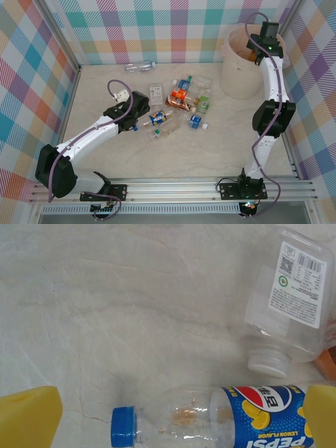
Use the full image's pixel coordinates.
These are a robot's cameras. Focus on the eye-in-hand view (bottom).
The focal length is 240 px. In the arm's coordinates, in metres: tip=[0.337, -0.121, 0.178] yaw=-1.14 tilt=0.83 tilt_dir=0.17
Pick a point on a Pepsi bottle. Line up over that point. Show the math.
Pepsi bottle: at (258, 420)
Going straight down, the gripper lands at: (137, 396)
Gap right in the image ≈ 0.091 m
Gap up in the image ≈ -0.020 m
Image right, in the arm's axes = (cos(yaw), sin(yaw)) = (cos(-1.14), sin(-1.14)) = (0.418, -0.909)
Image up, in the arm's axes = (-sin(yaw), cos(yaw)) = (0.909, 0.418)
Move = gap right × image right + gap up × image up = 0.091 × (0.418, -0.909) + (-0.020) × (0.909, 0.418) = (0.020, -0.091) m
Goal = tip + move = (0.337, -0.121) + (0.020, -0.091) = (0.357, -0.212) m
Distance to move = √(0.020² + (-0.091)²) = 0.093 m
Lined up before moving (within 0.02 m)? 0.093 ≥ 0.02, so no
